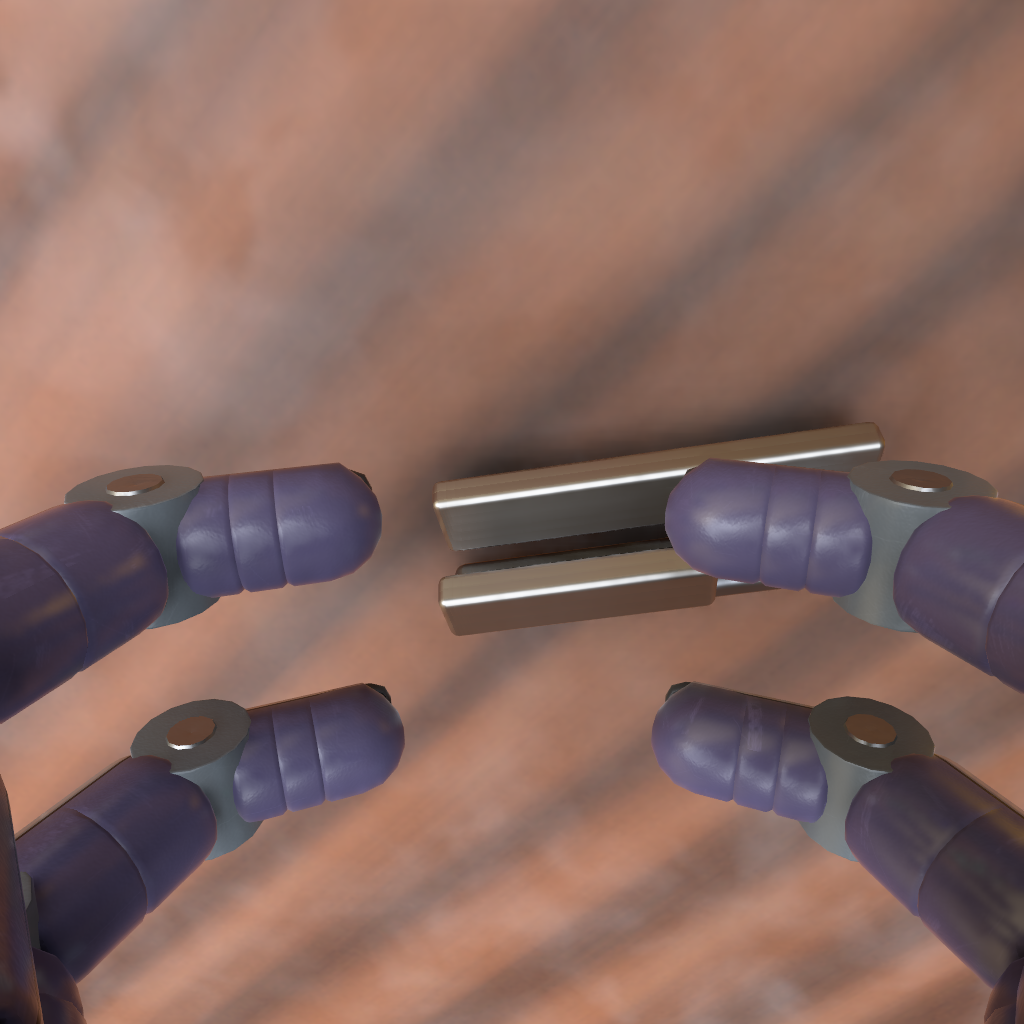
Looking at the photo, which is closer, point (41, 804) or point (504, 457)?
point (504, 457)

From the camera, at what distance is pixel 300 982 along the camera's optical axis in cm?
25.9

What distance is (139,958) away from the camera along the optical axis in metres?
0.256

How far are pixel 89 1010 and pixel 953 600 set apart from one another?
312 millimetres

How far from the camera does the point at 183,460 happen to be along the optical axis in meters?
0.185

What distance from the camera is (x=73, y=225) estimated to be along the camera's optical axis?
0.539ft

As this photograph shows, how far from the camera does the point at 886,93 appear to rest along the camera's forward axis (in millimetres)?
152

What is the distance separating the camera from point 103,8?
149 mm

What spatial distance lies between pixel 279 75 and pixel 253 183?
0.021 m

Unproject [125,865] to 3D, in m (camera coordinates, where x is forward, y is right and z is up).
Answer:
(0.110, -0.056, -0.051)

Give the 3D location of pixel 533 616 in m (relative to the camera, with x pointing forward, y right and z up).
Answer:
(0.168, 0.005, -0.023)

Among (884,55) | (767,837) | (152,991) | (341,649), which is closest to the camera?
(884,55)

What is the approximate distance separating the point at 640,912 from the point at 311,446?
0.586 ft

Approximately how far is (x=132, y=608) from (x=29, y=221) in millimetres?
110

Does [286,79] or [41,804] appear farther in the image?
[41,804]

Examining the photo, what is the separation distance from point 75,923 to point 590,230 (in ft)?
0.494

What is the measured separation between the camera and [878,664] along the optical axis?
20.4 cm

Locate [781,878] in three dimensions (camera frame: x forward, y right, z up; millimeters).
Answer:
(235, 83, -113)

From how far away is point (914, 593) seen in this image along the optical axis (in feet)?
0.329

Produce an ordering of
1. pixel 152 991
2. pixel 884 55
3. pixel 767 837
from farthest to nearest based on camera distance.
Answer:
pixel 152 991 → pixel 767 837 → pixel 884 55

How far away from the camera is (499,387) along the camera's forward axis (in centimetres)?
17.7

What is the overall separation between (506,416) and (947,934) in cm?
12.6

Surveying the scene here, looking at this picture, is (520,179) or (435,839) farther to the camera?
(435,839)
